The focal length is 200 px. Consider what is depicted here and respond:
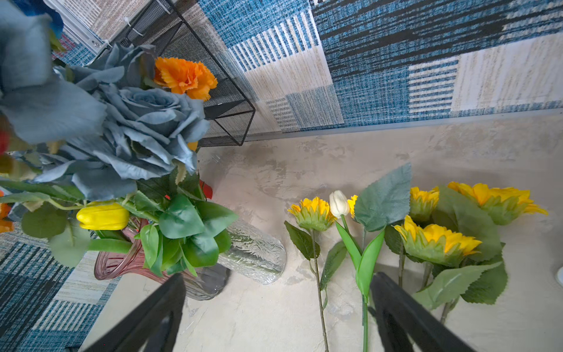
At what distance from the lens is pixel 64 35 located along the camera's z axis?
55.3cm

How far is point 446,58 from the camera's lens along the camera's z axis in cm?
33.0

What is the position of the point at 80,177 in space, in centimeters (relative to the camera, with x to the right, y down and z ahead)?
(-14.9, 0.2, 14.9)

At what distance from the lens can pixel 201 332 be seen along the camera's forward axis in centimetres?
40.1

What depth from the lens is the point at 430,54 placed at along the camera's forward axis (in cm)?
33.4

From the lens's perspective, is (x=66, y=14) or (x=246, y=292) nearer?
(x=246, y=292)

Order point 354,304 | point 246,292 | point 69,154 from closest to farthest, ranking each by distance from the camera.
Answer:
point 69,154 < point 354,304 < point 246,292

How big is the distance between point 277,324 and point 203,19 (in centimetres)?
58.3

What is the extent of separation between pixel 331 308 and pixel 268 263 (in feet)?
0.393

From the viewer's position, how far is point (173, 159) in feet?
0.592

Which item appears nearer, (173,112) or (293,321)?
(173,112)

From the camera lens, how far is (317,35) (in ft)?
1.243

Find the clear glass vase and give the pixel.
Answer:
(253,253)

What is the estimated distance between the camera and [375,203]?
311mm

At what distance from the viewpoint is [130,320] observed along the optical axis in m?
0.067

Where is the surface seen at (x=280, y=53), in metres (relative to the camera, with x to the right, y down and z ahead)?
(0.005, -0.247, 0.434)

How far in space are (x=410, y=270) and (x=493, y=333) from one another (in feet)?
0.302

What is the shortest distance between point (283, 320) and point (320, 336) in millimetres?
65

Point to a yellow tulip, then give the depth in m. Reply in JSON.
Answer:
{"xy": [103, 216], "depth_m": 0.214}

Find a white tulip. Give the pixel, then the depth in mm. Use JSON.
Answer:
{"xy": [339, 203], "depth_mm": 342}
